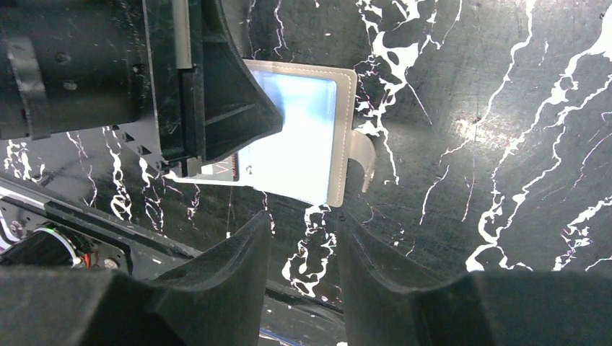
Q: Of the spot at pixel <484, 43> and the spot at pixel <528, 182>, which sits deeper in the scene? Return JSON.
A: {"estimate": "spot at pixel <528, 182>"}
Q: Please compare the spot at pixel <68, 180> and the spot at pixel <392, 117> and say which is nearer to the camera. Return JSON.
A: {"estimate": "spot at pixel <392, 117>"}
Q: Of the spot at pixel <535, 86> and the spot at pixel <415, 228>, which sits deeper in the scene? Return JSON.
A: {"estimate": "spot at pixel <415, 228>"}
